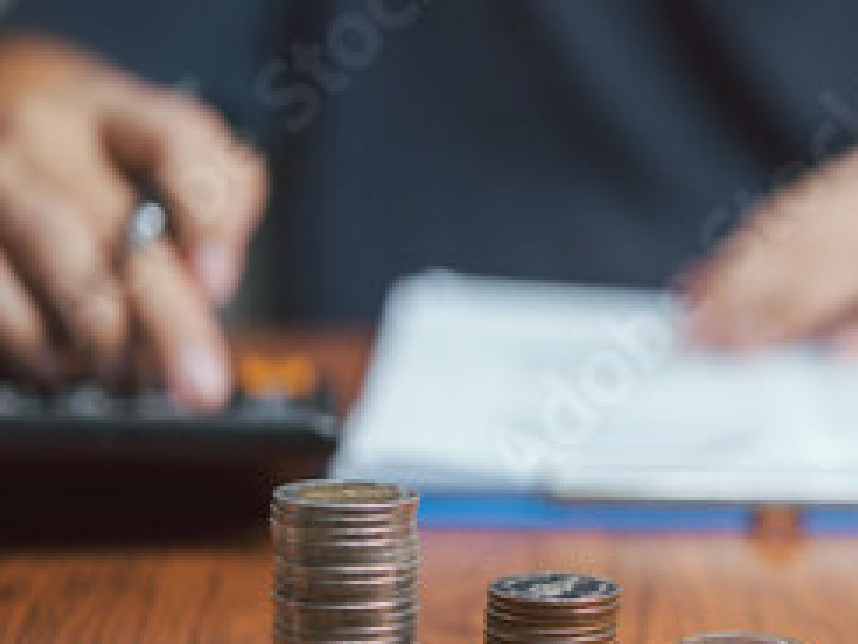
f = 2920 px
Quick one: depth of the silver coin at [344, 495] (inches)? Leave out the unit. -> 22.3
Looking at this photo, what's the depth of the open document at [751, 421] (inches)? Leave out the unit. -> 30.9
Judging by depth only, is the blue folder nearer to the viewer than pixel [8, 68]? -> yes
Of pixel [800, 309] and pixel [386, 607], which is a longer way from the camera? -> pixel [800, 309]
What's the range from the camera to pixel [520, 635] (inches)? Leave out the unit. -> 22.1
